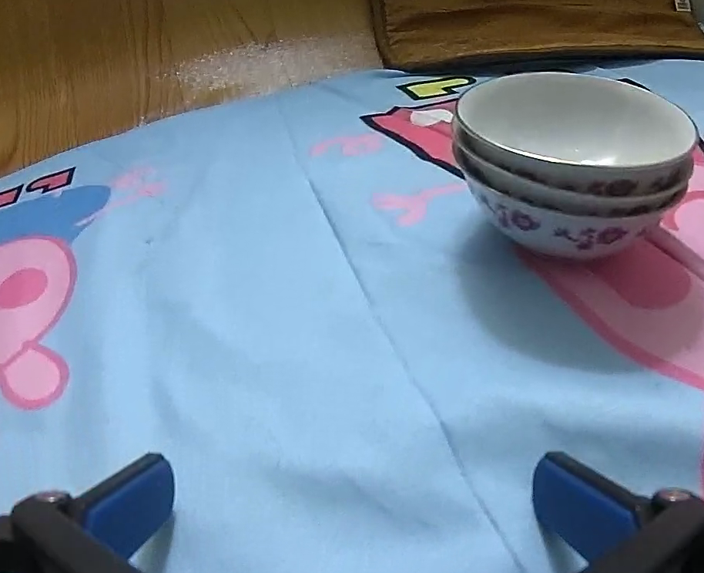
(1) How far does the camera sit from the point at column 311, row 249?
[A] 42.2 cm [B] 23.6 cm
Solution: B
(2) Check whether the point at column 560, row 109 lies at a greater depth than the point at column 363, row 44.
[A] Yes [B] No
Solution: B
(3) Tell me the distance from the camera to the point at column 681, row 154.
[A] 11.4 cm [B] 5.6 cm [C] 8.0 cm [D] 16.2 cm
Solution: D
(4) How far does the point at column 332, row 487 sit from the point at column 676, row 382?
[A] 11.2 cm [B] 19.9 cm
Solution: A
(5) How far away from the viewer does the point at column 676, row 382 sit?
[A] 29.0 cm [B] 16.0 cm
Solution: B
